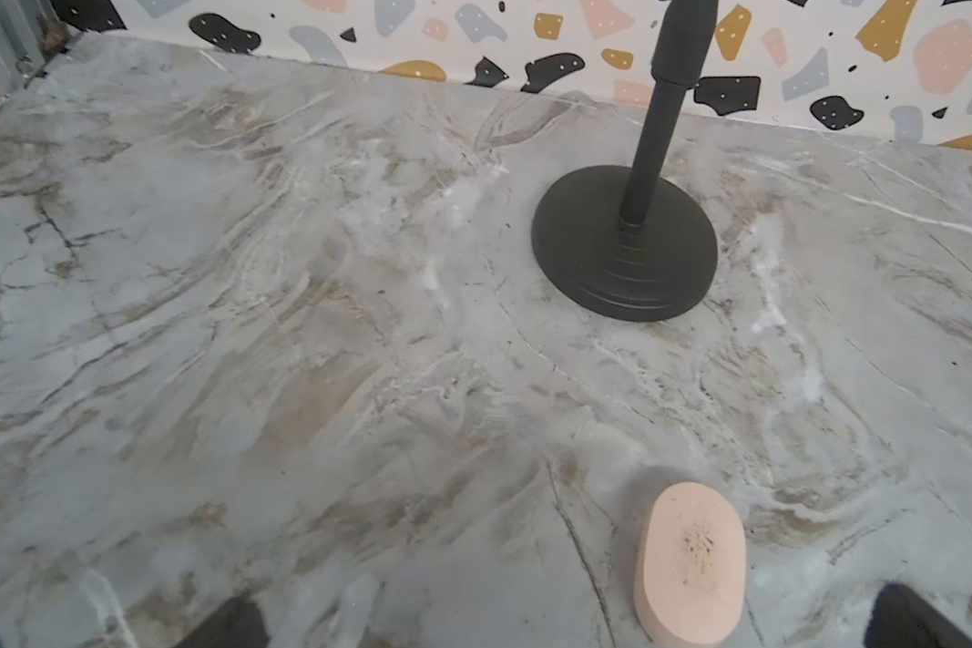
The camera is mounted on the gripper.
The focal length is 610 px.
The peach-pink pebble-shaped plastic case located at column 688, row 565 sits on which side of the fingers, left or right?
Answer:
Looks like right.
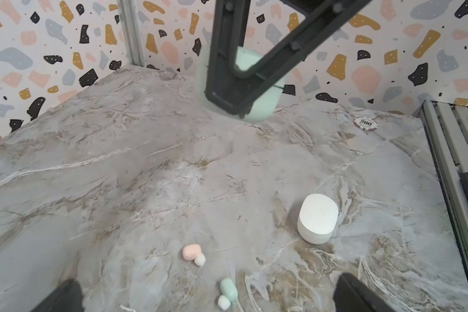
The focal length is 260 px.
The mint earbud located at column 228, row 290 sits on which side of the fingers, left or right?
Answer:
Looks like right.
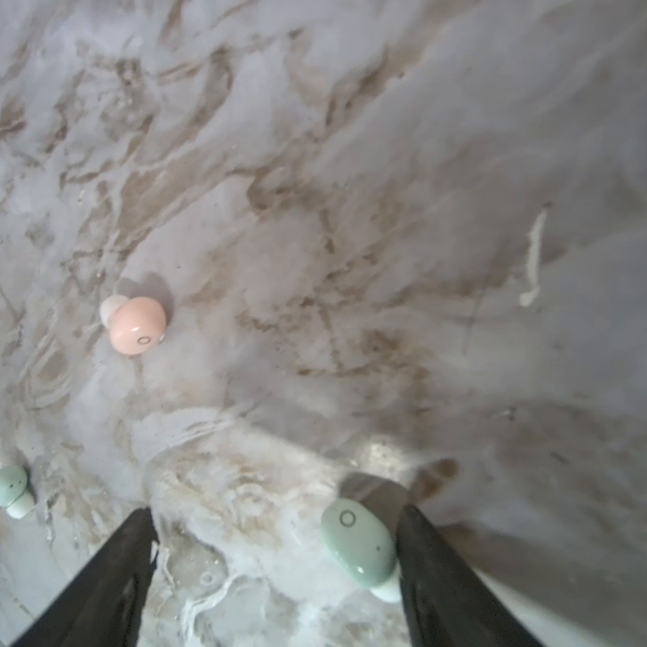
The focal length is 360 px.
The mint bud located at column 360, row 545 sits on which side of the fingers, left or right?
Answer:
Looks like right.
